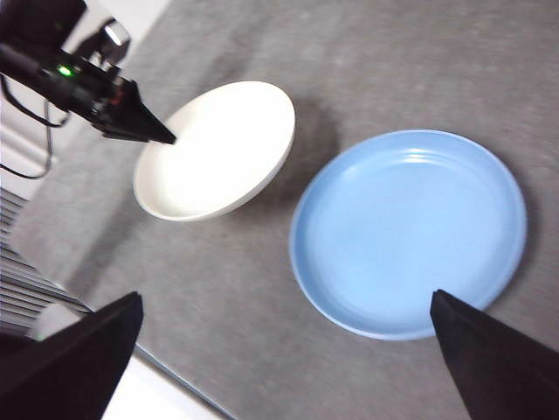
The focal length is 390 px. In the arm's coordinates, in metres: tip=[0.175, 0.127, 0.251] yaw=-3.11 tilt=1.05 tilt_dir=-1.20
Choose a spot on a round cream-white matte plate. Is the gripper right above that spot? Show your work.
Round cream-white matte plate: at (233, 131)
Going straight down, the gripper lands at: (445, 403)
Gap right in the image ≈ -0.171 m
Gap up in the image ≈ 0.299 m
Image right, in the arm's axes = (cos(yaw), sin(yaw)) = (cos(-3.11), sin(-3.11)) = (-1.000, -0.032)
Image up, in the arm's axes = (-sin(yaw), cos(yaw)) = (0.032, -1.000)
Move = gap right × image right + gap up × image up = -0.171 × (-1.000, -0.032) + 0.299 × (0.032, -1.000) = (0.181, -0.294) m
Target = tip + move = (0.175, 0.127) + (0.181, -0.294) = (0.356, -0.167) m
Length of the move = √(0.181² + (-0.294)²) = 0.345 m
Lined up (within 0.02 m)? 0.345 ≥ 0.02, so no
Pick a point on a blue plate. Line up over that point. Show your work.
Blue plate: at (416, 212)
Going straight down, the gripper lands at: (445, 403)
Gap right in the image ≈ 0.010 m (measured parallel to the ground, though from here the point appears left of the landing spot)
Gap up in the image ≈ 0.156 m
Image right, in the arm's axes = (cos(yaw), sin(yaw)) = (cos(-3.11), sin(-3.11)) = (-1.000, -0.032)
Image up, in the arm's axes = (-sin(yaw), cos(yaw)) = (0.032, -1.000)
Move = gap right × image right + gap up × image up = 0.010 × (-1.000, -0.032) + 0.156 × (0.032, -1.000) = (-0.005, -0.156) m
Target = tip + move = (0.175, 0.127) + (-0.005, -0.156) = (0.170, -0.029) m
Length of the move = √((-0.005)² + (-0.156)²) = 0.156 m
Already lined up (within 0.02 m)? 0.156 ≥ 0.02, so no
